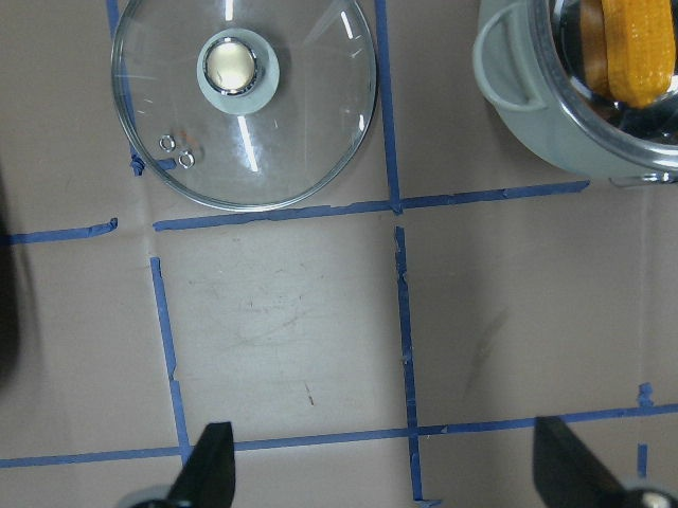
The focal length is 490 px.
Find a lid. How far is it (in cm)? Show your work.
Location: (297, 139)
Edge pixels: (116, 105), (375, 105)
Size in the image = 375 − 116 = 259 px
Real size ≈ 24.0 cm
Depth = focal length × real size ÷ size in the image = 490 × 24.0 ÷ 259 = 45.4 cm
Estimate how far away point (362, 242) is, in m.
0.478
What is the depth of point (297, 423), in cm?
51.3
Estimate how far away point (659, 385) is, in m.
0.502
